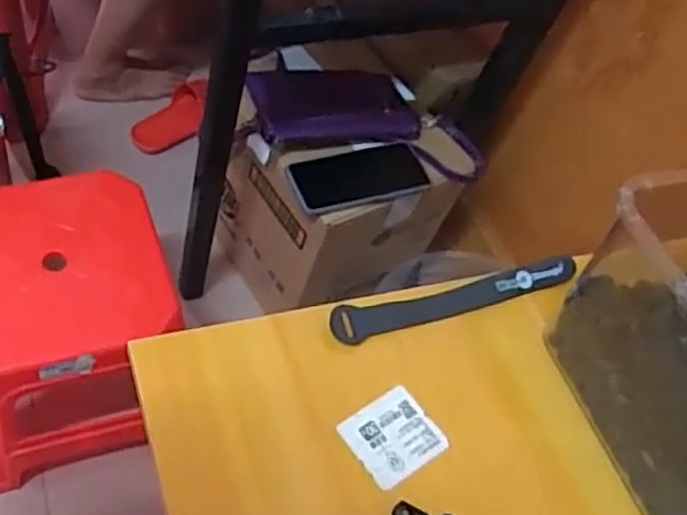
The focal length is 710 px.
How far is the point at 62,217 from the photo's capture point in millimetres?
762

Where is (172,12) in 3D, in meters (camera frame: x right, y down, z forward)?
(-0.322, -0.458, 1.287)

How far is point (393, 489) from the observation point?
46.0 centimetres

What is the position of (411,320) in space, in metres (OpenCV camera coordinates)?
(0.044, 0.046, 0.536)

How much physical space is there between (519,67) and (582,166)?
164 mm

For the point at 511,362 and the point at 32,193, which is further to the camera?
the point at 32,193

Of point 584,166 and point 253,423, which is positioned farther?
point 584,166

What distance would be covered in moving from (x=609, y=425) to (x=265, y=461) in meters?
0.223

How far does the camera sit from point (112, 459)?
0.904 metres

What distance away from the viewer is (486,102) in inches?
39.83

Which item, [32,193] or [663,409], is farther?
[32,193]

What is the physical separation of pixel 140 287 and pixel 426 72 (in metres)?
0.514

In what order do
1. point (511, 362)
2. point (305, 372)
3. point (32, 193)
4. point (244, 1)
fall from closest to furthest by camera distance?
point (305, 372) → point (511, 362) → point (32, 193) → point (244, 1)

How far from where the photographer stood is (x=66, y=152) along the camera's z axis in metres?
1.231

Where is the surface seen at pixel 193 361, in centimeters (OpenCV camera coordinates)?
(-10.1, 6.9, 46.1)

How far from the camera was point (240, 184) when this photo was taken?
0.996 metres

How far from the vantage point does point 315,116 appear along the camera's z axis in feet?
2.957

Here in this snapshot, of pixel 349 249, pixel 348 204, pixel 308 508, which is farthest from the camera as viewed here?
pixel 349 249

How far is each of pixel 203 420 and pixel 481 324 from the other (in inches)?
8.70

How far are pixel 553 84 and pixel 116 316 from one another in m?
0.631

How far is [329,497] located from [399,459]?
0.055m

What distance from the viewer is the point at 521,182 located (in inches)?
43.19

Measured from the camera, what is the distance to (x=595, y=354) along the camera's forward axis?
1.716ft
